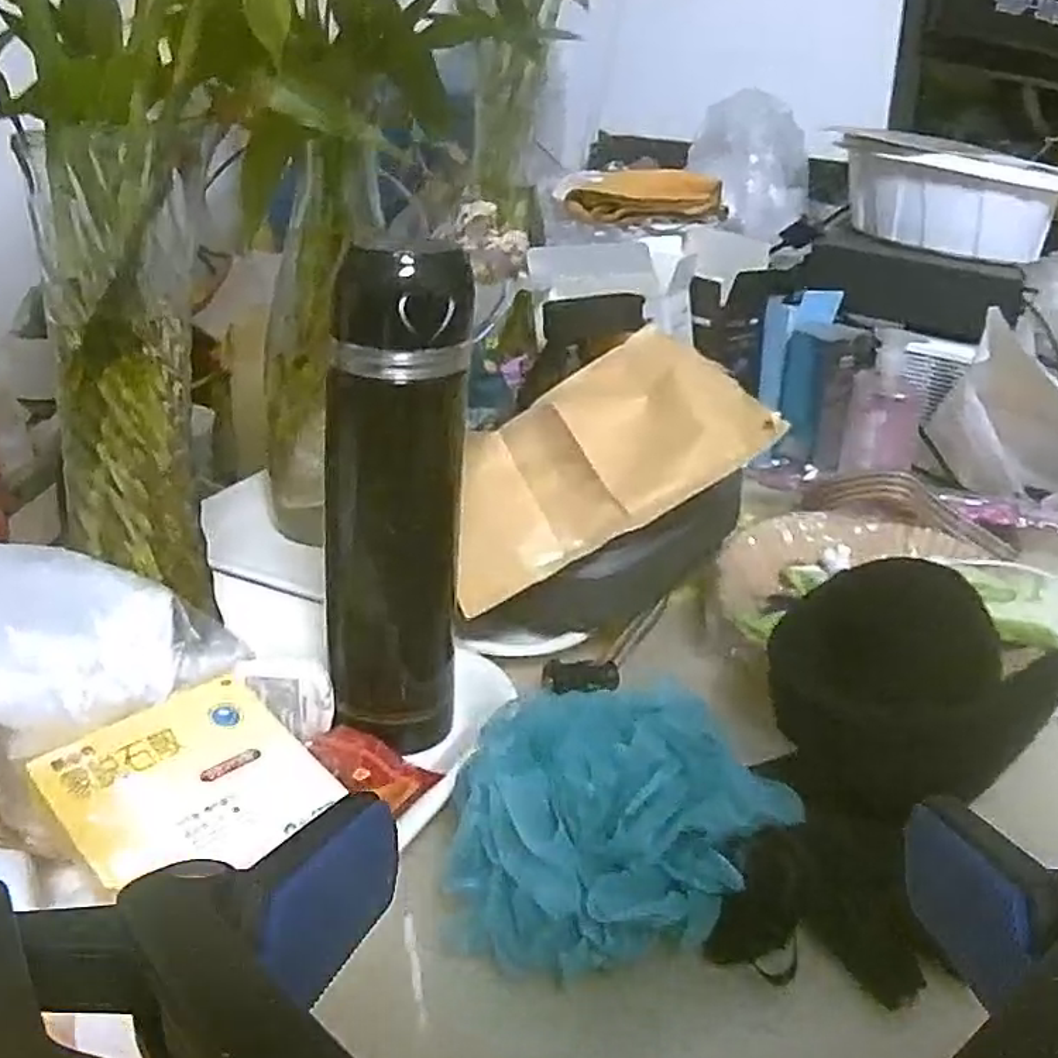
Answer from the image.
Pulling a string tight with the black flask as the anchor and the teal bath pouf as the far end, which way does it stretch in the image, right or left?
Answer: right
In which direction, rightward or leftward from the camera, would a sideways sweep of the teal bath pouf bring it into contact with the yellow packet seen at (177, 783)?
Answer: leftward
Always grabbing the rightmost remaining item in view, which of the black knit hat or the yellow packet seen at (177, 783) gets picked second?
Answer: the yellow packet
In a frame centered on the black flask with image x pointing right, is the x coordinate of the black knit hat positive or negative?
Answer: positive
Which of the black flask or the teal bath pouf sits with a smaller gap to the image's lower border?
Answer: the teal bath pouf
